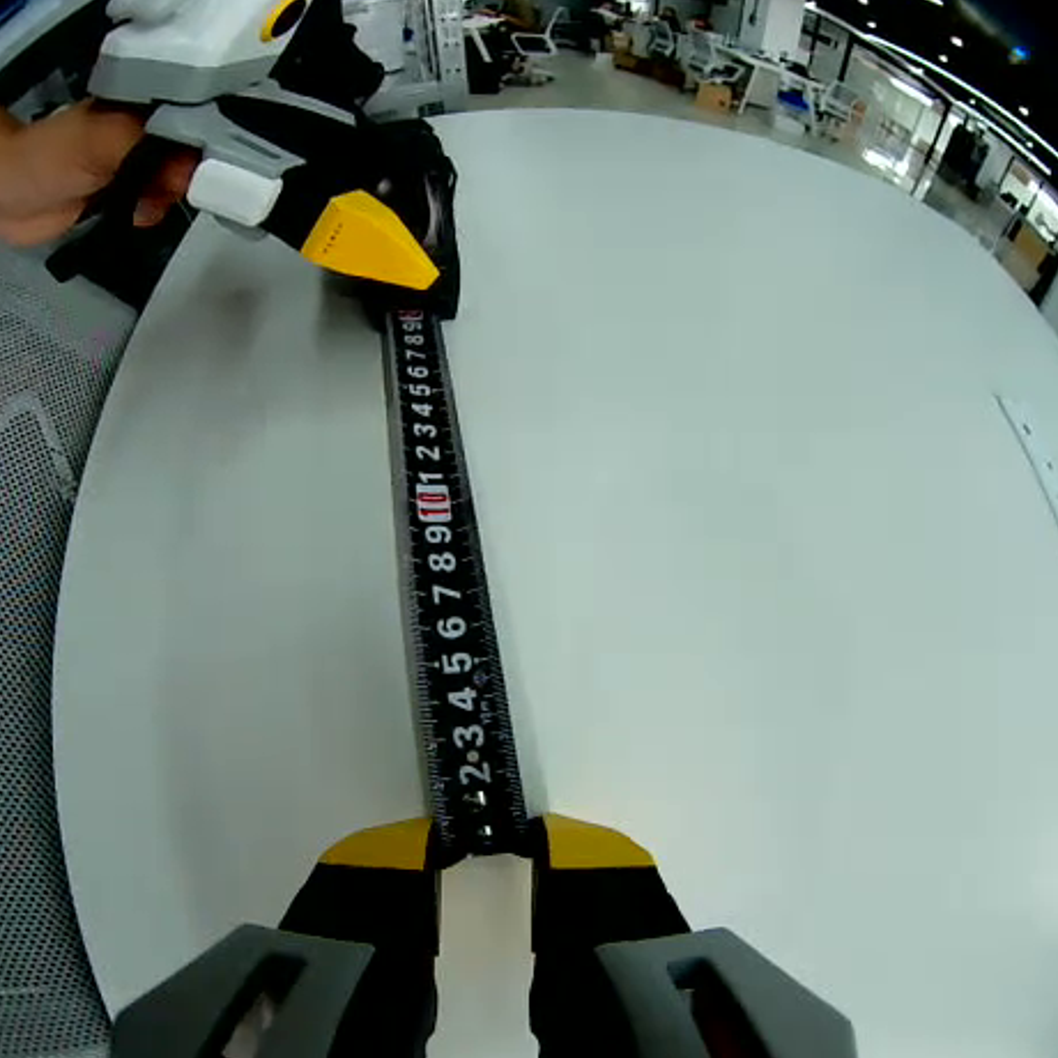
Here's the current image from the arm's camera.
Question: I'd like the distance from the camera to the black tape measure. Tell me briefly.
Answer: In camera coordinates, the black tape measure has a depth of 4.7in.

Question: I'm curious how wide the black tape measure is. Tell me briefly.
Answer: Measured across, the black tape measure comes to 0.9in.

